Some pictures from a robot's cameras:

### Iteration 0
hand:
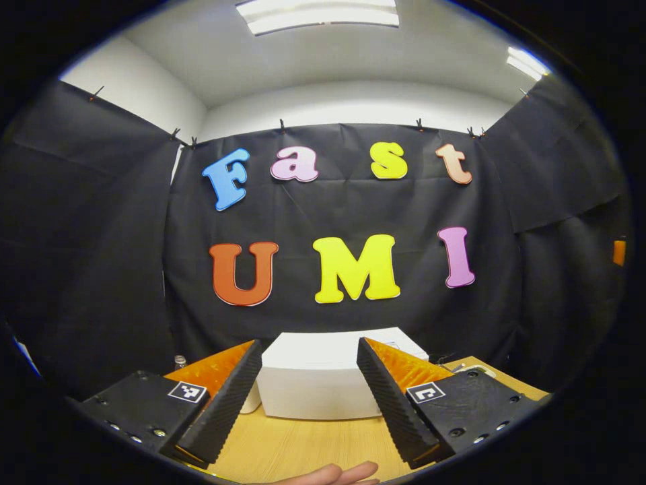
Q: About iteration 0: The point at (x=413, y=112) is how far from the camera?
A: 116.2 cm

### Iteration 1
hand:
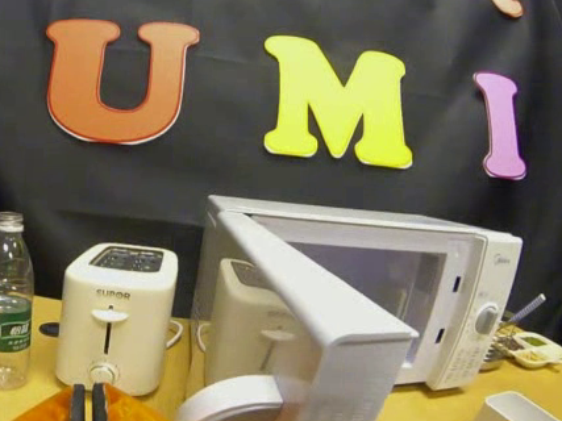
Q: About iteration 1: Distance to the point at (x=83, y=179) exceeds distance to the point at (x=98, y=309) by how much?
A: 34.0 cm
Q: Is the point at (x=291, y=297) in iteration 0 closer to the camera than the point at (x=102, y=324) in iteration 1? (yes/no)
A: no
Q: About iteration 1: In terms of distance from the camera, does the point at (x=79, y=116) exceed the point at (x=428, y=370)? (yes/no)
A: yes
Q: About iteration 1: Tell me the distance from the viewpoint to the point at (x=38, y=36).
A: 67.4 cm
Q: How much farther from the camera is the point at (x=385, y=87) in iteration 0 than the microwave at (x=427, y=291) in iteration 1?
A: 81.8 cm
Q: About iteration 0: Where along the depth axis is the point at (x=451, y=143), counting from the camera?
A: 95.6 cm
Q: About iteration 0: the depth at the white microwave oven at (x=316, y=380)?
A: 37.9 cm
